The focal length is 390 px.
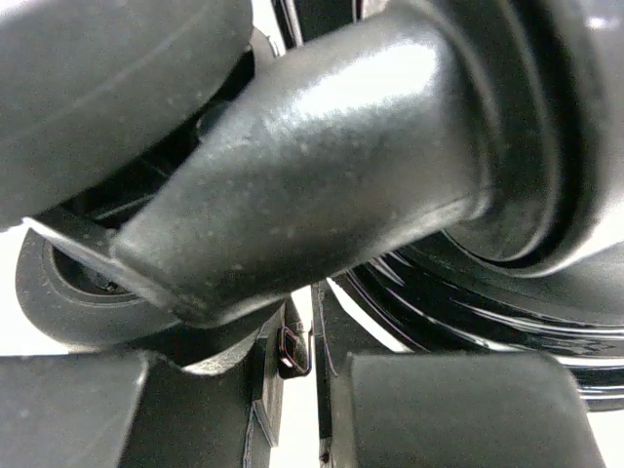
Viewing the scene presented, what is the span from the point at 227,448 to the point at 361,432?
0.04 metres

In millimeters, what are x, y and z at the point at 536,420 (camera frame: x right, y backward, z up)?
(18, -29, -15)

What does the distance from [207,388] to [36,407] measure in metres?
0.02

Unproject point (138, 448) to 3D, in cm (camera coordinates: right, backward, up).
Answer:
(-1.5, -3.3, -1.9)

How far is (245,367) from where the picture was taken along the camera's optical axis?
0.07 metres

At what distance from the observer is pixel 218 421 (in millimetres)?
53

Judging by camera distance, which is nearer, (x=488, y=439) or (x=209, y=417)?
(x=488, y=439)

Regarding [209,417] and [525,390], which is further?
[209,417]

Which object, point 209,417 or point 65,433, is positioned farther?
point 209,417

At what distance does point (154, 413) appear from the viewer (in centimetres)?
3.6

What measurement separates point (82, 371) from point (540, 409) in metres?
0.04

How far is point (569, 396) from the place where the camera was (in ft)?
0.10

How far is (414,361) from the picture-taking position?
0.108ft

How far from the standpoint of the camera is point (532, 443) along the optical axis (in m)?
0.03

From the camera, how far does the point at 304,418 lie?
0.21 m

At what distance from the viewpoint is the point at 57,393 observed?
0.103ft

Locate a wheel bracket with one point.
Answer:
(322, 166)

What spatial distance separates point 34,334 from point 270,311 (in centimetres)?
27.9
